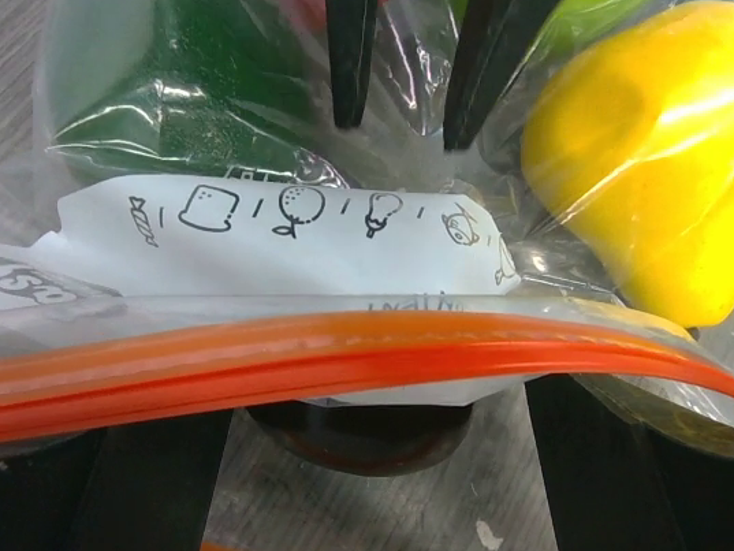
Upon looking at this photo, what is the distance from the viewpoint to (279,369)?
0.234ft

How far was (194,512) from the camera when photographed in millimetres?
117

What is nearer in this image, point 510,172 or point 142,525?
point 142,525

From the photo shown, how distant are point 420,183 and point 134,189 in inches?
3.62

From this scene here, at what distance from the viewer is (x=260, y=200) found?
0.11 meters

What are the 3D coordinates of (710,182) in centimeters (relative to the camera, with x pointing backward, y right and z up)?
(-13.1, 8.7, 2.3)

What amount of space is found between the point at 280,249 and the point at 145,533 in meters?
0.06

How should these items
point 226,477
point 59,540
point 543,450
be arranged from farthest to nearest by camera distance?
point 226,477, point 543,450, point 59,540

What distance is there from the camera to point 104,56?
0.18m

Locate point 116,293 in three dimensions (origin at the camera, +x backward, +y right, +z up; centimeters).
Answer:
(-10.6, -4.9, -0.3)

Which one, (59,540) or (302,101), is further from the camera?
(302,101)

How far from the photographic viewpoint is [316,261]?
4.03 inches

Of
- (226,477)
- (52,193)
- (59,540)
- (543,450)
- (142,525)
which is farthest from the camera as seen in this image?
(52,193)

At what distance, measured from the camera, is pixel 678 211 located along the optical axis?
0.14 m

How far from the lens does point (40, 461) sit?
6.6 centimetres

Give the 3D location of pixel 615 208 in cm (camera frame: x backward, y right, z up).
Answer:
(-14.1, 6.7, 1.8)

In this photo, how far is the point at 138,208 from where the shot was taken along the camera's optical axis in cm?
10.7

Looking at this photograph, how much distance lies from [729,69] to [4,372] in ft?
0.54

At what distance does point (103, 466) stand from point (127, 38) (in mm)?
158

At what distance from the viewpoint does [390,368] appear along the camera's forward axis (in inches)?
2.80

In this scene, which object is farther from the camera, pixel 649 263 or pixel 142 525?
pixel 649 263

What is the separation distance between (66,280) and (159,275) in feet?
0.06

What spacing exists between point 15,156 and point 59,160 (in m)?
0.02
